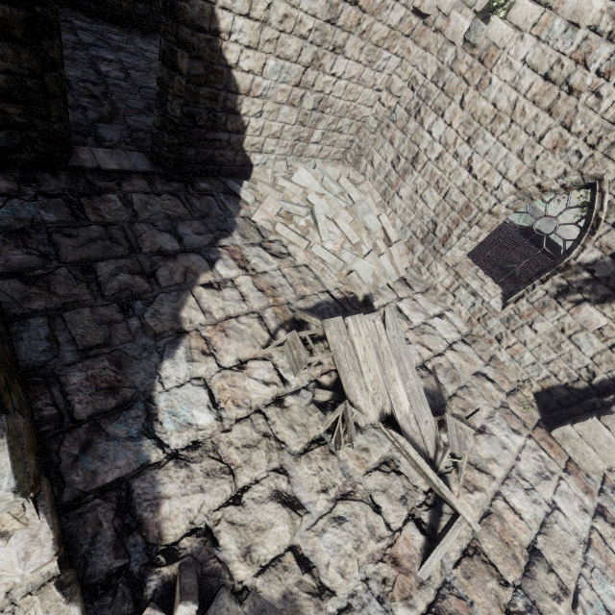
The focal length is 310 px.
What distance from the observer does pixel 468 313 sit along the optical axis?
27.9 ft

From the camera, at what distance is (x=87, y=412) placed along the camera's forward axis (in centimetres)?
381

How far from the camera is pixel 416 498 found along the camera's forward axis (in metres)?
4.85

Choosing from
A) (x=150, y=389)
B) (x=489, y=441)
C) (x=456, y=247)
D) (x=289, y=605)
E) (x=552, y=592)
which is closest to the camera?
(x=289, y=605)

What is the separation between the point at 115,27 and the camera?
11086 mm

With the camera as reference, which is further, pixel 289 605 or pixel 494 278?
pixel 494 278

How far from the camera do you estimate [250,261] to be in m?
6.56

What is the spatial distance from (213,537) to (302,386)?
7.76 ft

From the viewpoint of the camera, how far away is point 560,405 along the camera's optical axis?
24.3ft

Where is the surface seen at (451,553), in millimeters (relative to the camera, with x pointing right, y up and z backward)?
(2113, -3626, -4523)

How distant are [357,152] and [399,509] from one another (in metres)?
9.25

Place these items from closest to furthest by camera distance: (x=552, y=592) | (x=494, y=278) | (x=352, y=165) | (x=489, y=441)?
1. (x=552, y=592)
2. (x=489, y=441)
3. (x=352, y=165)
4. (x=494, y=278)

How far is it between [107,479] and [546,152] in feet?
31.1

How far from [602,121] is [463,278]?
3940 millimetres

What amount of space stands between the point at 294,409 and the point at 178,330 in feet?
7.45

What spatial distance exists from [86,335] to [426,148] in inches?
347

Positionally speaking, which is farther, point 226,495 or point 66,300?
point 66,300

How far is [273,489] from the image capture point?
13.5 ft

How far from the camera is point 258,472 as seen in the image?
418 cm

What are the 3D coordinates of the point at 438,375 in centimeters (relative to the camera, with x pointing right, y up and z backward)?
(292, -151, -684)

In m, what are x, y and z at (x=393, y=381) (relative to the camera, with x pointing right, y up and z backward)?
(1.51, -1.29, -5.40)

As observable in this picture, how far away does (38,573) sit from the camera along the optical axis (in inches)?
93.9

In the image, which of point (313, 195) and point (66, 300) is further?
point (313, 195)
